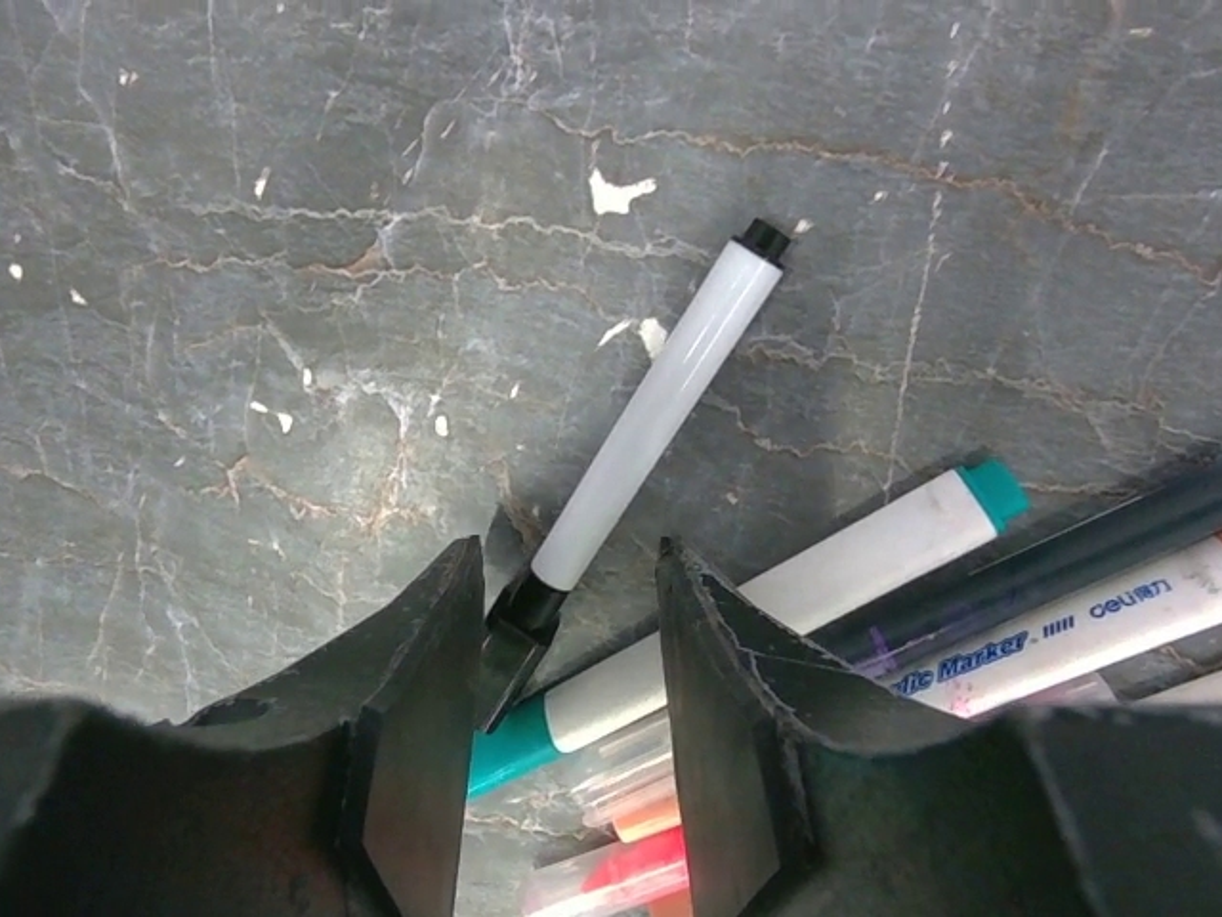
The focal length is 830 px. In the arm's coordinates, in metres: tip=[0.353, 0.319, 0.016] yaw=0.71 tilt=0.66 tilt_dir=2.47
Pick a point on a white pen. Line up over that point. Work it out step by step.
White pen: pixel (663, 392)
Spot straight below the gripper: (571, 554)
Offset right in the image ≈ 0.016 m
Offset up in the image ≈ 0.030 m
Image right, in the arm's axes = (cos(yaw), sin(yaw)) = (cos(0.71), sin(0.71)) = (0.758, 0.652)
Image up, in the arm's axes = (-sin(yaw), cos(yaw)) = (-0.652, 0.758)
Move = offset right · image right + offset up · image up = 0.016 · (0.758, 0.652) + 0.030 · (-0.652, 0.758) = (-0.007, 0.033) m
Target = tip + move = (0.353, 0.319) + (-0.007, 0.033) = (0.346, 0.352) m
Distance to move = √((-0.007)² + 0.033²) = 0.034 m
Lined up before the move (within 0.02 m)? 0.034 ≥ 0.02, so no
